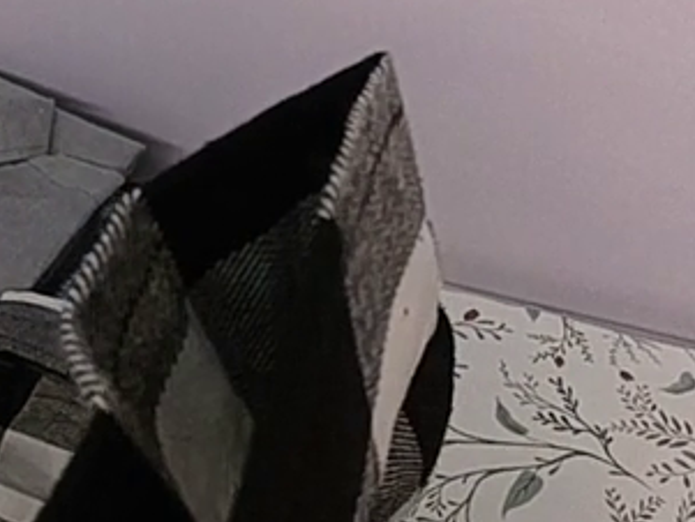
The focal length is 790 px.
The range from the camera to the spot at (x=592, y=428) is 16.9 inches.
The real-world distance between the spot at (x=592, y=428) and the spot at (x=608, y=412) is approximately 0.7 inches.
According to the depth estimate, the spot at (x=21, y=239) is 14.6 inches from the camera.
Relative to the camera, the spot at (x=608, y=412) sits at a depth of 17.2 inches.
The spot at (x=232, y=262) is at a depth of 3.5 inches.
